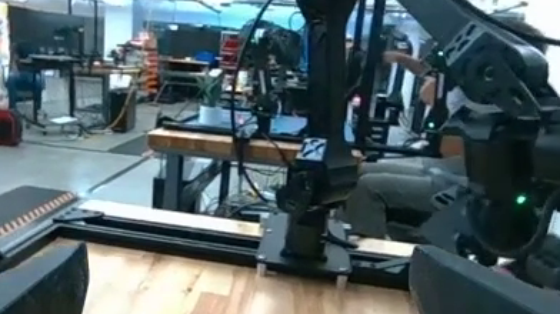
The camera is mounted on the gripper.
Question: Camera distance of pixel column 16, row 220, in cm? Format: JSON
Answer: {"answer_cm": 268.2}

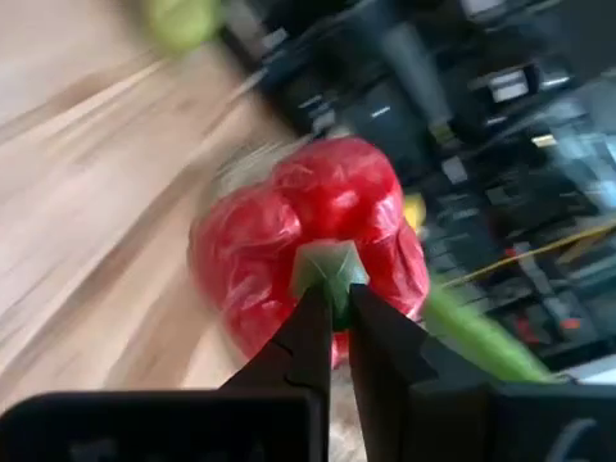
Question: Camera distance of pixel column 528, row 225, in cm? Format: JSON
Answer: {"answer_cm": 228.4}

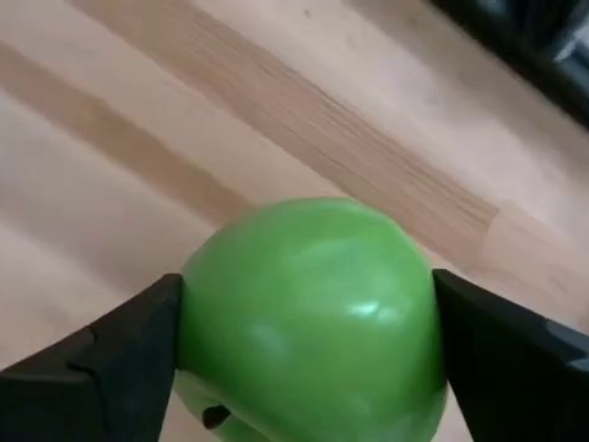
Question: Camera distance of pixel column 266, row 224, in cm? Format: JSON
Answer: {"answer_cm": 9.4}

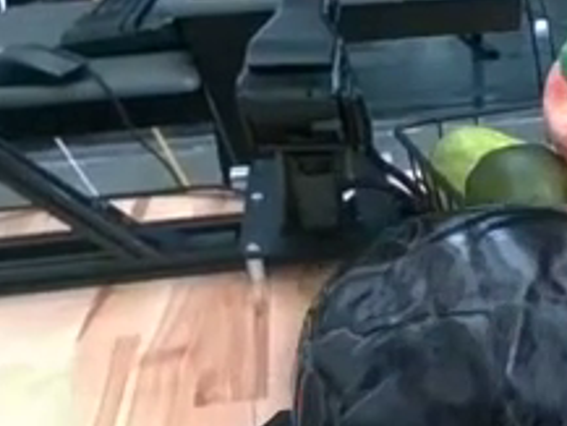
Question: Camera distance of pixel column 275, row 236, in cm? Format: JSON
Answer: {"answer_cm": 67.2}

